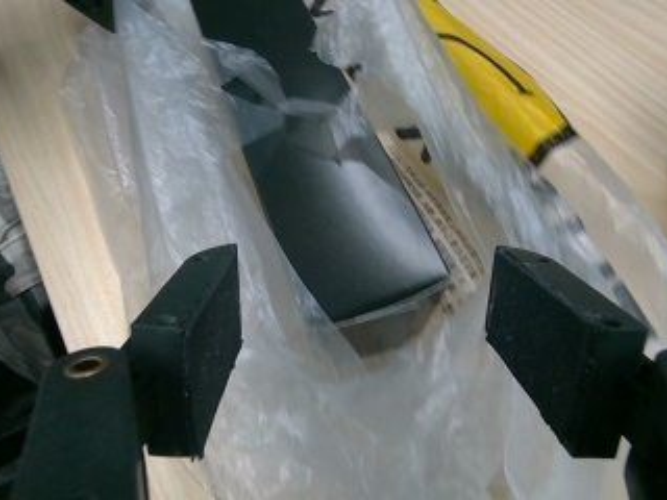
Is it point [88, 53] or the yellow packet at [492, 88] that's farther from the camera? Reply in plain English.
Probably point [88, 53].

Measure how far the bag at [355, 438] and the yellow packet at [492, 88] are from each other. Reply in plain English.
Looks like 144 mm.

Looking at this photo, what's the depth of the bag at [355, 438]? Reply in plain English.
It's about 161 mm away.

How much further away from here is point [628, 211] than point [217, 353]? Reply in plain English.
By about 81 mm.

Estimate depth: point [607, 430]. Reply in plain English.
Somewhere near 71 mm.

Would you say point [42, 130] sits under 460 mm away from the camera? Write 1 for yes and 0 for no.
1

